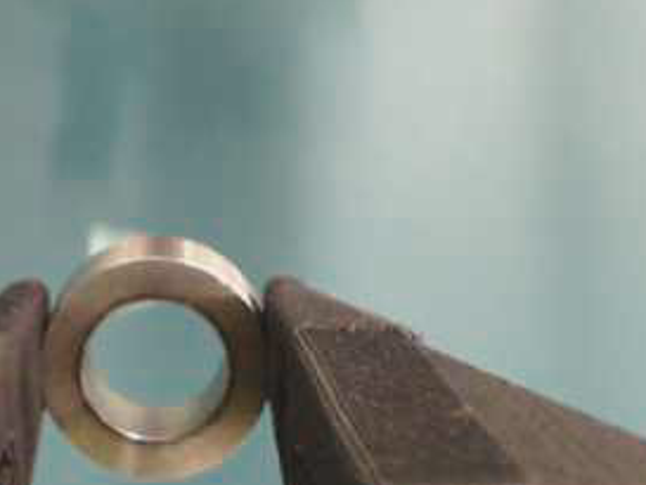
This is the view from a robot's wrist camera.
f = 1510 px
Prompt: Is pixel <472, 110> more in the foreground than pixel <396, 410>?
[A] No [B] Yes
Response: A

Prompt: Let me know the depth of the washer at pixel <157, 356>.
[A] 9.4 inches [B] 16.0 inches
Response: A

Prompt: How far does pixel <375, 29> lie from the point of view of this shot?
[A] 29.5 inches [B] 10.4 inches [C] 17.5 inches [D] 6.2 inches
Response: B

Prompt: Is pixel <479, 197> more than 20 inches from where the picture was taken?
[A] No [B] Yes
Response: A

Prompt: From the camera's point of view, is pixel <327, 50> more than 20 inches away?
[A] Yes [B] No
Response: B

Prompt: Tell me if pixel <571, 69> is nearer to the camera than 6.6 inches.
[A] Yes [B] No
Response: B

